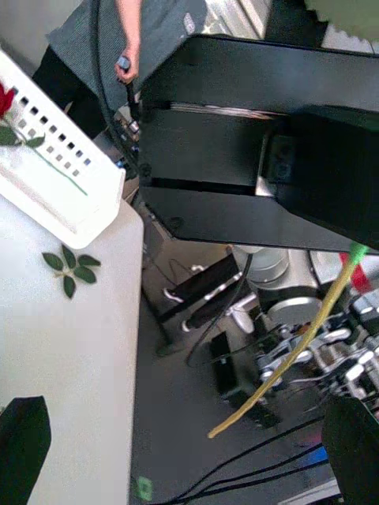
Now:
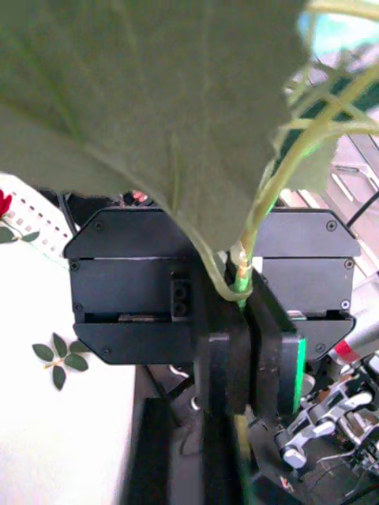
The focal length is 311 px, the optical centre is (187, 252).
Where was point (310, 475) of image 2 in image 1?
[283, 392]
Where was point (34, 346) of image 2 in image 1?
[44, 254]
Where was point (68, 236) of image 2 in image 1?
[75, 145]
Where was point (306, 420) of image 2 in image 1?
[286, 348]
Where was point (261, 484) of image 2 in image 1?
[239, 396]
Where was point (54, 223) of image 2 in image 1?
[60, 130]
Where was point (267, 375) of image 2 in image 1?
out of view
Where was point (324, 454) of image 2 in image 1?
[296, 377]
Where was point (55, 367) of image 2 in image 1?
[65, 276]
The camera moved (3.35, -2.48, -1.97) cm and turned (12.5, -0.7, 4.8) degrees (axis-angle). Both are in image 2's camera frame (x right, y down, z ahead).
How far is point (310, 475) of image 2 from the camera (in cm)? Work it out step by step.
Match in image 1: (283, 392)
Lens distortion: too large to triangulate
Depth by eye ≈ 264.6 cm
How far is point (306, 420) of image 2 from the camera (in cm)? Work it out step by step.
Match in image 1: (286, 348)
Lens distortion: small
Without the rotation = (286, 348) rotated by (-12.5, 0.7, -4.8) degrees = (311, 419)
Parallax in x = 311 - 306 = 5 px, too small to triangulate
Depth by eye ≈ 234.8 cm
